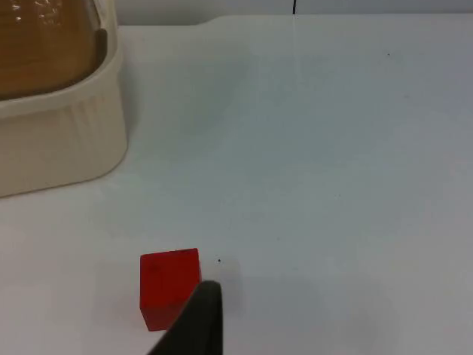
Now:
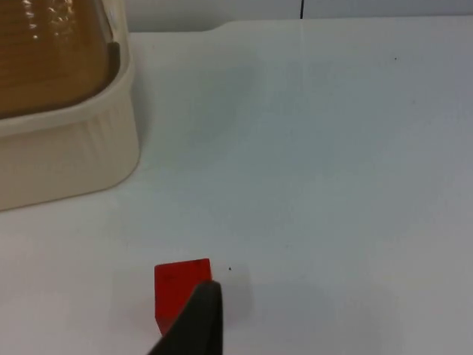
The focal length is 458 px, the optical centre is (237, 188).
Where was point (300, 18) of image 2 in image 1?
[293, 14]
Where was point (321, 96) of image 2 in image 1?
[312, 90]
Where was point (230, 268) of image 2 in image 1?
[219, 260]
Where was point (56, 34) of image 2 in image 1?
[41, 16]
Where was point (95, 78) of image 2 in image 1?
[81, 62]
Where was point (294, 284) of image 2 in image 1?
[284, 277]
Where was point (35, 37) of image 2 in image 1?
[19, 18]
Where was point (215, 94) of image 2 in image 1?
[205, 87]
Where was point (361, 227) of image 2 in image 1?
[352, 220]
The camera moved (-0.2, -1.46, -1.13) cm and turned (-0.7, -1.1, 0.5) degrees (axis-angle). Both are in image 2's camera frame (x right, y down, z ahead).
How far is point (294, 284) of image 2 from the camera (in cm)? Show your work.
Same point in image 1: (284, 277)
Lens distortion: small
With the camera's turn undone = (284, 277) rotated by (0.7, 1.1, -0.5) degrees = (294, 271)
Disparity in y = 271 − 284 = -13 px
Pixels from centre = 271 − 188 = 83 px
Depth = (focal length × move down − pixels from centre × move ahead) / disparity = (458 × (-1.46) − 83 × (-1.13)) / (-13) = (-668.68 − (-93.79)) / (-13) = -574.89 / (-13) = 44.2 cm
